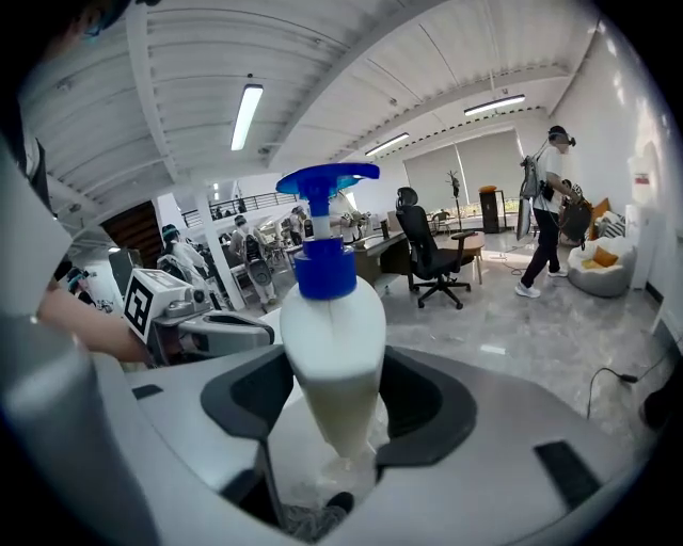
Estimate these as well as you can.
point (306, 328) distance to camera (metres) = 0.061
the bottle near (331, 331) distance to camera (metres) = 0.060
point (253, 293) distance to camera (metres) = 3.338
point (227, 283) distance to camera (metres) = 2.765
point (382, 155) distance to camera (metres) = 4.731
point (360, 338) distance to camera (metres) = 0.060
